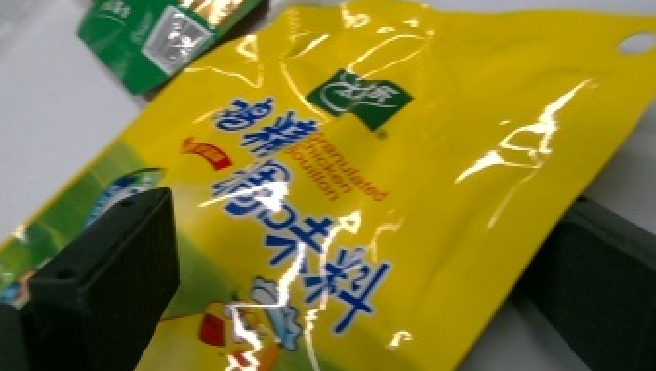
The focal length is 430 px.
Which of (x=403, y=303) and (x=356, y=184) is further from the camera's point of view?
(x=356, y=184)

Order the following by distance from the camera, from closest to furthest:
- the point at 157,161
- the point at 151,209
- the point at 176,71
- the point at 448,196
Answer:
the point at 151,209 → the point at 448,196 → the point at 157,161 → the point at 176,71

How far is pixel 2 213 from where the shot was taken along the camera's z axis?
0.211 metres

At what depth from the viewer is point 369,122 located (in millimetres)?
129

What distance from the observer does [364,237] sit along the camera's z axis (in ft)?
0.359

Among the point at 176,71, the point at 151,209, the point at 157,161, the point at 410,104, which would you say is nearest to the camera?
the point at 151,209

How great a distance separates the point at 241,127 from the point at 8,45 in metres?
0.303

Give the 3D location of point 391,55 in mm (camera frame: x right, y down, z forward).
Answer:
(21, -44, 144)

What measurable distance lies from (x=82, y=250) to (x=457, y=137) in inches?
3.64

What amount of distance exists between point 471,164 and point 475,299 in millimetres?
34

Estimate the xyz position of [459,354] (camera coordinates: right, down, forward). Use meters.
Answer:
(0.027, 0.034, 0.088)

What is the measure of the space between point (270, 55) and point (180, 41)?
0.068 metres

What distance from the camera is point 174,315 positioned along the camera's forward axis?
0.307ft

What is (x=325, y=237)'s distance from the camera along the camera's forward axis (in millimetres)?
112

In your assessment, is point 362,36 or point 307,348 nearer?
point 307,348

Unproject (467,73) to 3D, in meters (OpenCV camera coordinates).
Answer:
(0.042, -0.034, 0.129)

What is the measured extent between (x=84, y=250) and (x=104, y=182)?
99 millimetres

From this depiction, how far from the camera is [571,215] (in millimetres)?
78

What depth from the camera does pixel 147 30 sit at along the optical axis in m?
0.221

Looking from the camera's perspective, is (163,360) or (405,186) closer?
(163,360)

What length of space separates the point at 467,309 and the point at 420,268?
0.044 feet

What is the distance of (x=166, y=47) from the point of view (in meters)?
0.206

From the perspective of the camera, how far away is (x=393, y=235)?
4.23 inches
